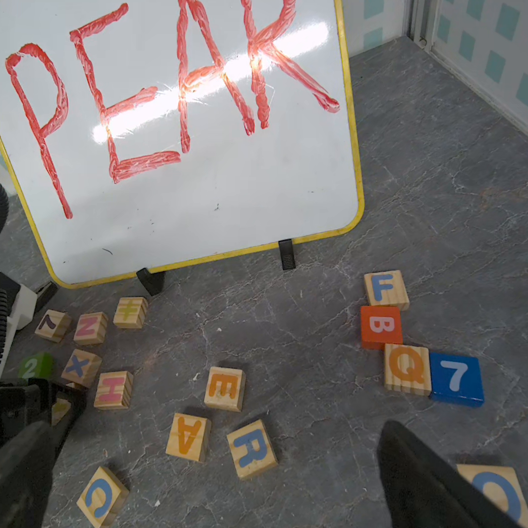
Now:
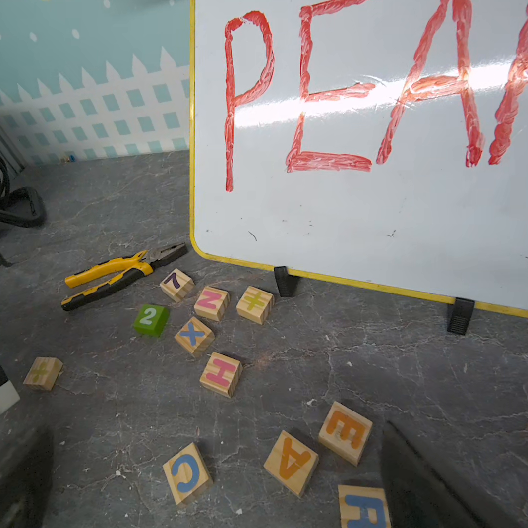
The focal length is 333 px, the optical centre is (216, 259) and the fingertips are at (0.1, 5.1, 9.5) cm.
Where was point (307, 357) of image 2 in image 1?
[185, 339]
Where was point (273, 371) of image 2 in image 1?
[160, 365]
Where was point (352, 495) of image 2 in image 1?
[238, 438]
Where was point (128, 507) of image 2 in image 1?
out of view
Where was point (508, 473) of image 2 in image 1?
[342, 360]
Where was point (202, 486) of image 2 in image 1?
[117, 501]
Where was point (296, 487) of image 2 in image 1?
[195, 455]
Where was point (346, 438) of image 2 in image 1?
[225, 393]
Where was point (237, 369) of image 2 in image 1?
[126, 378]
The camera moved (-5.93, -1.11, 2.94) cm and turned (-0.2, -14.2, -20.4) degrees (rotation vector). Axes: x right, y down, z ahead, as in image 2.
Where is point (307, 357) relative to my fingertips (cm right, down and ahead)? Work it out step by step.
Match in image 1: (185, 339)
Lens distortion: small
With the camera's turn undone = (185, 339) rotated by (0.2, 14.2, 20.4) degrees = (240, 336)
Disparity in x = 240 − 307 = -67 px
Pixels from centre = 240 − 216 = 24 px
Depth = (focal length × move right − pixels from centre × move ahead) / disparity = (333 × (-5.93) − 24 × 2.94) / (-67) = (-1974.69 − 70.56) / (-67) = -2045.25 / (-67) = 30.5 cm
Right of the camera ≈ 8.3 cm
Down from the camera ≈ 8.3 cm
Offset = (right, down, depth) − fingertips = (8.3, 8.3, 30.5) − (0.1, 5.1, 9.5) = (8.2, 3.2, 21.0) cm
If I closed now, would that point be between the fingertips? no
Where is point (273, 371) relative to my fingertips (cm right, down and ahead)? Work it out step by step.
Match in image 1: (160, 365)
Lens distortion: small
With the camera's turn undone = (160, 365) rotated by (0.2, 14.2, 20.4) degrees = (209, 350)
Disparity in x = 209 − 273 = -64 px
Pixels from centre = 209 − 216 = -7 px
Depth = (focal length × move right − pixels from centre × move ahead) / disparity = (333 × (-5.93) − (-7) × 2.94) / (-64) = (-1974.69 − (-20.58)) / (-64) = -1954.11 / (-64) = 30.5 cm
Right of the camera ≈ 5.3 cm
Down from the camera ≈ 9.6 cm
Offset = (right, down, depth) − fingertips = (5.3, 9.6, 30.5) − (0.1, 5.1, 9.5) = (5.2, 4.5, 21.0) cm
If I closed now, would that point be between the fingertips? no
